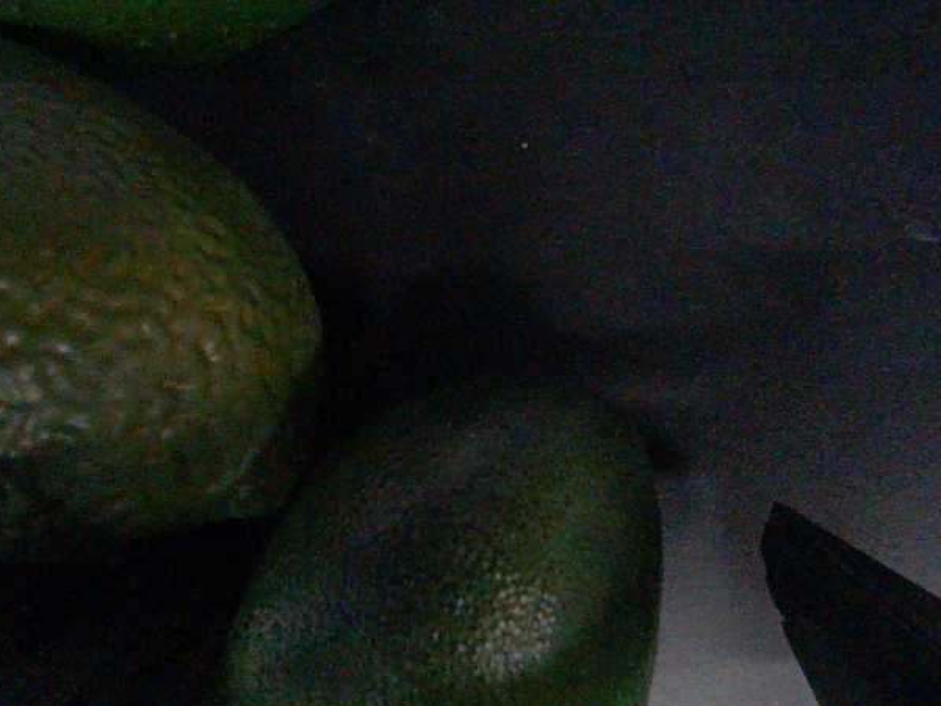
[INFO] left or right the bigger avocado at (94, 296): left
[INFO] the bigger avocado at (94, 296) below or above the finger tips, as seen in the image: above
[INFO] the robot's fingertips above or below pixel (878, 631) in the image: above
